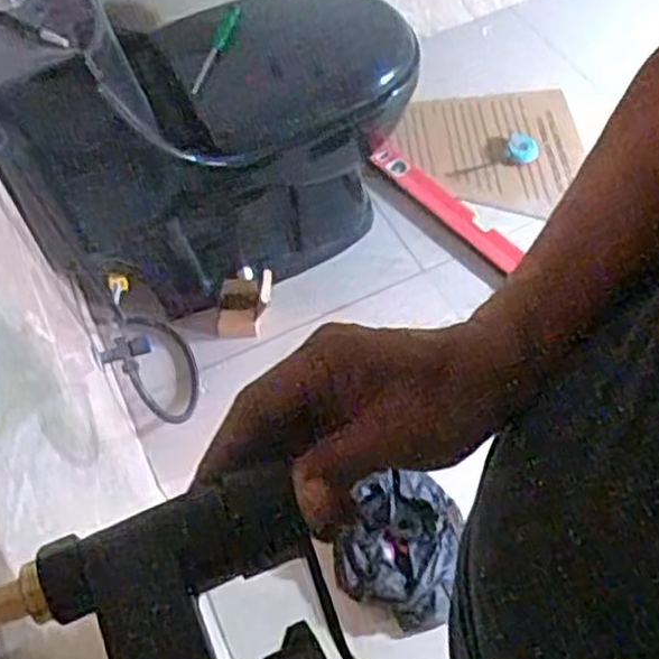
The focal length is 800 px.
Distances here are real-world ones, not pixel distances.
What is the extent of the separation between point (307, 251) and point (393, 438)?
1.15 m

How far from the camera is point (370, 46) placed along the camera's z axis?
4.225 feet

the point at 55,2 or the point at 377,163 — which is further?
the point at 377,163

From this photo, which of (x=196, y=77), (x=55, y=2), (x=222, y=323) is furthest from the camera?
(x=222, y=323)

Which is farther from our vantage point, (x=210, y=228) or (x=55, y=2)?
(x=210, y=228)

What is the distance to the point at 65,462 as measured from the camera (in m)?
1.24

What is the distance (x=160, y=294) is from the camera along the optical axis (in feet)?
4.49

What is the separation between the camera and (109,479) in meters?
1.27

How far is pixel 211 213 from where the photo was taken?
1303 mm

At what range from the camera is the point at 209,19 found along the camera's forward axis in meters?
1.21

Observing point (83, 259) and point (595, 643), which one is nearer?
point (595, 643)

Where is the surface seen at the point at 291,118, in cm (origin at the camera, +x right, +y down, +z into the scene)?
(-5.8, -32.4, 120.7)

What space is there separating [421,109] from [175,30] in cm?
59.7

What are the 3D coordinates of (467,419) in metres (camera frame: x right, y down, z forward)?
(0.064, 0.041, 0.376)

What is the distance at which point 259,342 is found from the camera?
145.5cm

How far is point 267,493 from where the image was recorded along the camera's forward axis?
0.35 m

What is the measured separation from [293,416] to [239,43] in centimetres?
97.7

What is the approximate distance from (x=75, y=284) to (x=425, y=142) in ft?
2.52

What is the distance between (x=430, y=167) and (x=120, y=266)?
677mm

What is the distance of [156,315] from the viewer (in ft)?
4.51

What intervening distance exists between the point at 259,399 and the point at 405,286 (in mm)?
1152

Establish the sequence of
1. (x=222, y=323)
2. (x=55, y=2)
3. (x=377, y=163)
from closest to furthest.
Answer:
(x=55, y=2), (x=222, y=323), (x=377, y=163)

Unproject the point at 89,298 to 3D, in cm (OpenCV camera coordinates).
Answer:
(-37.9, -4.9, 126.1)
